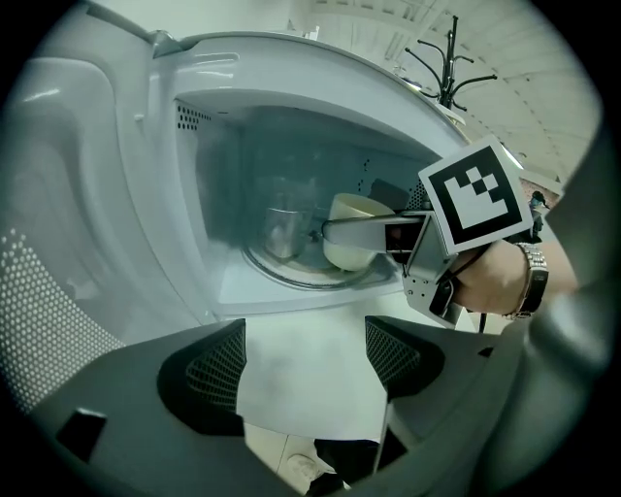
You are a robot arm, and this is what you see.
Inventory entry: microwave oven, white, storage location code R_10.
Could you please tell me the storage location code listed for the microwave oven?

The storage location code listed for the microwave oven is R_10.

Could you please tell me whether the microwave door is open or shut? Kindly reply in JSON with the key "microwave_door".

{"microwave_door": "open"}

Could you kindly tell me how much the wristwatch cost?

Can't tell from the photo

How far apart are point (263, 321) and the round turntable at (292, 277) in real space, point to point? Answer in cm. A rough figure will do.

7

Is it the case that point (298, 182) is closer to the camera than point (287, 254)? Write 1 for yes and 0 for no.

0

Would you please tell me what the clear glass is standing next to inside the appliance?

The cream cup

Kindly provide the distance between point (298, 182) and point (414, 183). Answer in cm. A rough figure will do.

25

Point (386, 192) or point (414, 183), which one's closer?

point (414, 183)

